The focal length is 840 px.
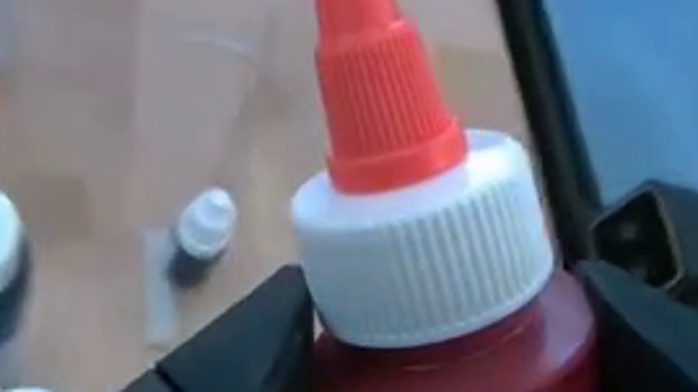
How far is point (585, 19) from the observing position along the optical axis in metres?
1.94

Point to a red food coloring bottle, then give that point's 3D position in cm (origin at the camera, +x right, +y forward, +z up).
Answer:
(442, 359), at (1.0, 8.8, -1.7)

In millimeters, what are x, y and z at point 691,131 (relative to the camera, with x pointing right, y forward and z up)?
(761, 1862, 146)

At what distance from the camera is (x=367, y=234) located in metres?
0.08

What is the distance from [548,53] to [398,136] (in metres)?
0.38

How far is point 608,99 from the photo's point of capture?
180.9cm

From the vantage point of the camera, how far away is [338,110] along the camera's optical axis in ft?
0.29

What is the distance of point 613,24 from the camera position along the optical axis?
6.452ft

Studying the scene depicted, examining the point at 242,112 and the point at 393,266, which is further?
the point at 242,112

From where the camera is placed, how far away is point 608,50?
6.258 feet

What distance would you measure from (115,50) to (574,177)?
21.7 cm

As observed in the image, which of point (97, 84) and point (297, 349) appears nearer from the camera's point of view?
point (297, 349)

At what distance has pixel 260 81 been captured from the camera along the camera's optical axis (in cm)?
36.3

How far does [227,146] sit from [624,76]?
1.69 m

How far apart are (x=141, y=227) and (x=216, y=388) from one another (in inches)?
9.56

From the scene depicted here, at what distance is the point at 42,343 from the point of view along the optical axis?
27.2 cm

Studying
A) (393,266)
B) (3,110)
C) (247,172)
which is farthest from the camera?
(247,172)

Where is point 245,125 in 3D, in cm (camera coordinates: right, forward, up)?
(-4.3, 34.8, 2.9)
